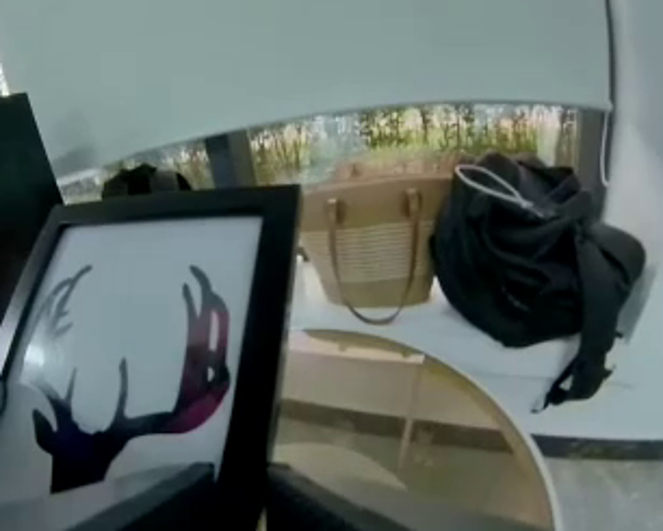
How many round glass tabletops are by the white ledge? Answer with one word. One
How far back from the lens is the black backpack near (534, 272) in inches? 19.8 inches.
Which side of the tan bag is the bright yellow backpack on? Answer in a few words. The right, but it's black, not yellow.
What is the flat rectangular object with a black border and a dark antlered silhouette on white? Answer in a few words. A framed deer picture
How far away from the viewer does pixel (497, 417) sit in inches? 15.6 inches.
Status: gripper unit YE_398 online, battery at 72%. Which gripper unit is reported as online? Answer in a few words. YE_398
